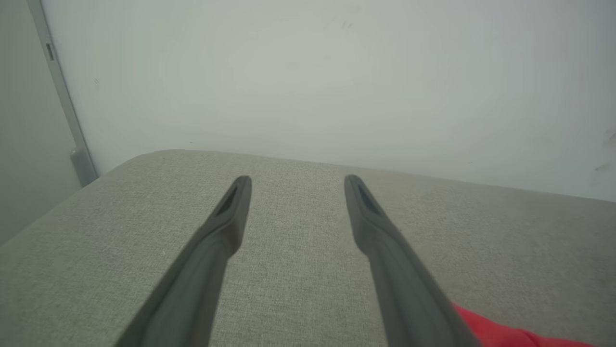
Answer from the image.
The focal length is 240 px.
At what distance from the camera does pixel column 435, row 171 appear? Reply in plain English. Looks like 62.8 cm.
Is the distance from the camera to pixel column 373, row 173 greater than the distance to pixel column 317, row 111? no
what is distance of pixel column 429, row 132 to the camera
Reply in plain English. Maybe 57.9 cm.
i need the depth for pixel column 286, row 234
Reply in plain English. About 27.8 cm.
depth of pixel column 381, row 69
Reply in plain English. About 52.1 cm.
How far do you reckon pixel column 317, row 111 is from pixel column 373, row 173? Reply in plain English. ~22.4 cm
